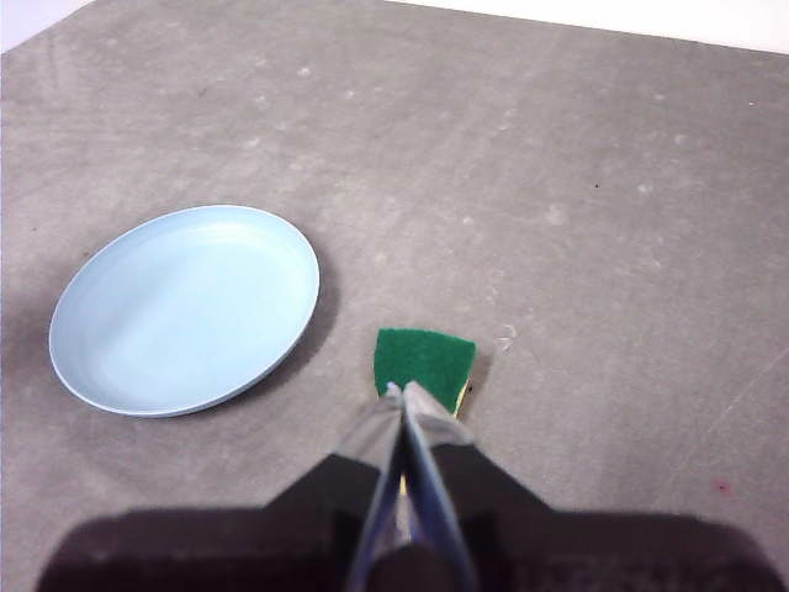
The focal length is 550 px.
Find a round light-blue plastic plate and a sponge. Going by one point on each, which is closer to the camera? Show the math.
Round light-blue plastic plate: pixel (188, 308), depth ≈ 43.9 cm
Sponge: pixel (432, 358), depth ≈ 35.9 cm
Compare the depths: 35.9 < 43.9
Answer: sponge
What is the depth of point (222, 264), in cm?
46.5
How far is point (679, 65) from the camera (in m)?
0.615
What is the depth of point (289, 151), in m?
0.571
